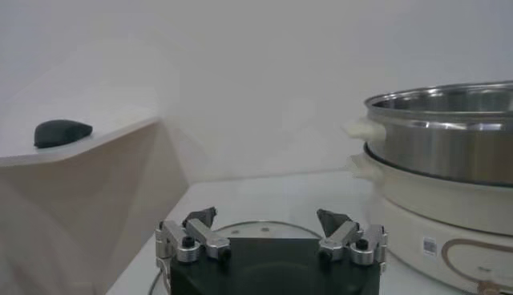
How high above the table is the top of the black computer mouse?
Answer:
0.243 m.
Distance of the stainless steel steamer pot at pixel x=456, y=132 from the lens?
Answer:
0.273 m.
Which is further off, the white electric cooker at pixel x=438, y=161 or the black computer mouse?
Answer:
The black computer mouse.
